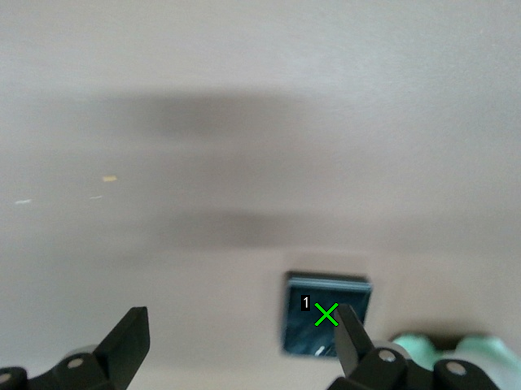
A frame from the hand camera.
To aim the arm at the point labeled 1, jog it 69 mm right and 59 mm down.
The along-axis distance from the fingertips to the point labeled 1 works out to 111 mm.
